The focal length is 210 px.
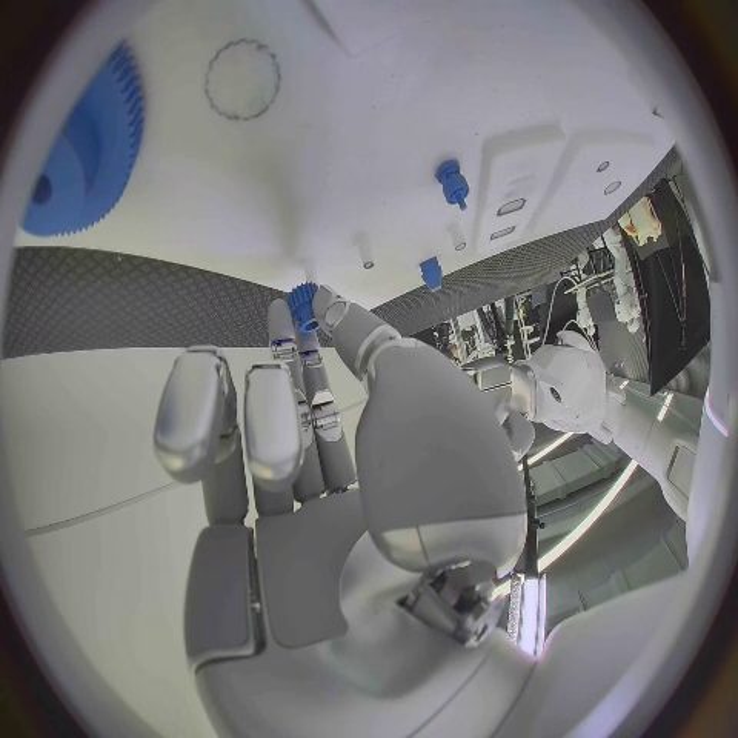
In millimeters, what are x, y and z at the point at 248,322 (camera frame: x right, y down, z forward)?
(-127, -42, 209)

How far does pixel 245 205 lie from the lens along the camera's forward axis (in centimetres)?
8.0

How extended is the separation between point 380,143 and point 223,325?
201mm

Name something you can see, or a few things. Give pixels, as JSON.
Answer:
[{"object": "large blue gear", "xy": [91, 142]}]

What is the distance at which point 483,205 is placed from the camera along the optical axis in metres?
0.119

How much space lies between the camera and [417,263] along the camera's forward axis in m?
0.202

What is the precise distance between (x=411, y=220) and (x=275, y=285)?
0.377ft

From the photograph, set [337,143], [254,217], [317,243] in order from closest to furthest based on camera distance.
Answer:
[337,143]
[254,217]
[317,243]

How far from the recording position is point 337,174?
84 mm

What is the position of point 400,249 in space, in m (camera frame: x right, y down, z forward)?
(0.033, -0.084, 0.168)

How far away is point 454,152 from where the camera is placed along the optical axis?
0.081m

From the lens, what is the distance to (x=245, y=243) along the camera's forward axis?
0.104m

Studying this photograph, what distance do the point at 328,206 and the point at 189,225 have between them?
75 mm

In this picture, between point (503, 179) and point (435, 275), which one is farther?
point (435, 275)

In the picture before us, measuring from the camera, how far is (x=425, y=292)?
303 millimetres

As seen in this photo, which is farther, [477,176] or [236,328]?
[236,328]

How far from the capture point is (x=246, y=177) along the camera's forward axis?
0.067 meters

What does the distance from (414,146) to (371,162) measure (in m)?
0.022
